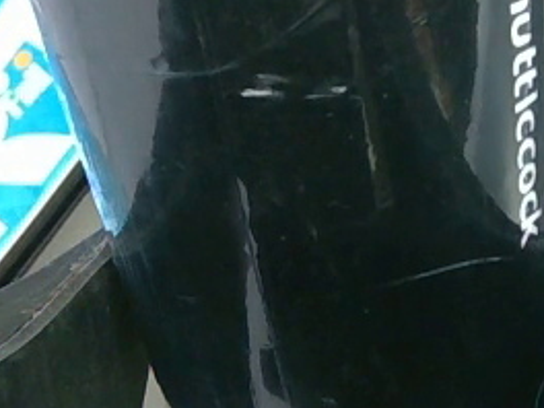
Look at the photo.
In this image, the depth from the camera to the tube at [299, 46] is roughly 8.0cm.
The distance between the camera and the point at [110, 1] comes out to 8.3cm.
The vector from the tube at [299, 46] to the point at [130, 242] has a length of 3.9cm.
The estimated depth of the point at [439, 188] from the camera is 9.0cm.
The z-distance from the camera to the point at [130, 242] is 10.6cm.
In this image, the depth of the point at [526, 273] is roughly 10.3cm.
